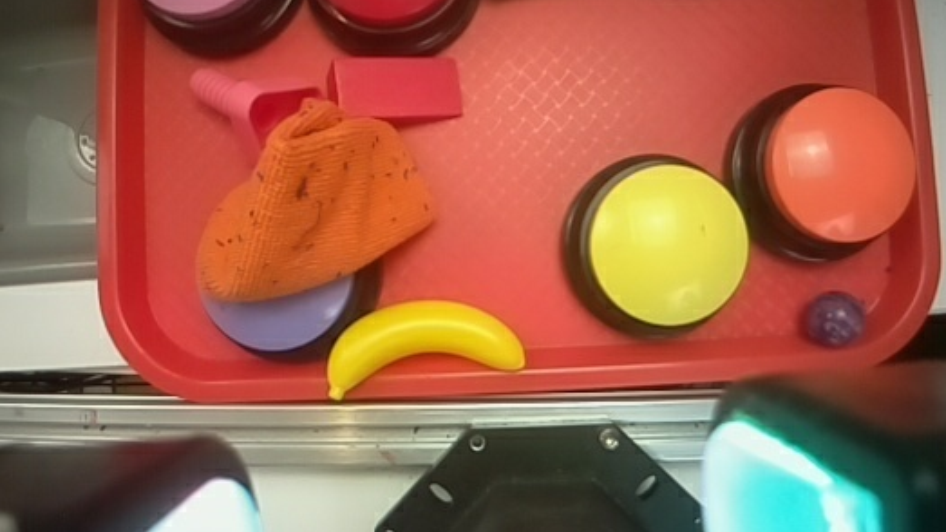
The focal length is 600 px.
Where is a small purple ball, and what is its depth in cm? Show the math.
Pixel: (832, 317)
Endpoints: (802, 320), (865, 320)
Span in the image = 865 - 802 = 63 px
Actual span ~ 2.9 cm
Distance = focal length * actual span / span in the image = 600 * 2.9 / 63 = 27.6 cm
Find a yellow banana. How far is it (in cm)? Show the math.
Pixel: (425, 341)
Endpoints: (330, 357), (509, 328)
Span in the image = sqrt((509 - 330)**2 + (357 - 328)**2) = 181 px
Actual span ~ 8.2 cm
Distance = focal length * actual span / span in the image = 600 * 8.2 / 181 = 27.2 cm
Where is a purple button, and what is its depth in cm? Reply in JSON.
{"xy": [284, 321], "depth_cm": 26.2}
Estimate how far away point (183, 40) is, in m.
0.289
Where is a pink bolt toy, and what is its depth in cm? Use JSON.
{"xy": [239, 96], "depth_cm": 25.8}
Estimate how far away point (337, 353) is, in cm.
26.9
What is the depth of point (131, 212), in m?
0.285
